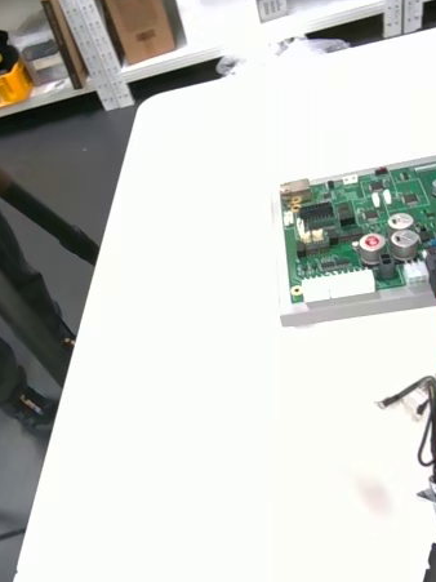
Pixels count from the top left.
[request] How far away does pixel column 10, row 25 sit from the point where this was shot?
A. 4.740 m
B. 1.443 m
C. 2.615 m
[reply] C
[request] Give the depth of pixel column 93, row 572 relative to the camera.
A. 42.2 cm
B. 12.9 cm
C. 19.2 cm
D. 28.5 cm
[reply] A
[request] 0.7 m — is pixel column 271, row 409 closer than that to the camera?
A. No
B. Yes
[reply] B
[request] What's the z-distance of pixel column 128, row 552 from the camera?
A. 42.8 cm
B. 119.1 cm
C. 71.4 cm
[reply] A
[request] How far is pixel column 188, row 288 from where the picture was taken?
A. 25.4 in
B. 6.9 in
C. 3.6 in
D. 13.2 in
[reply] A
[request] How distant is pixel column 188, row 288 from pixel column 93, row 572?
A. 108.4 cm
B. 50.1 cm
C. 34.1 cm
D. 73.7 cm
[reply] C
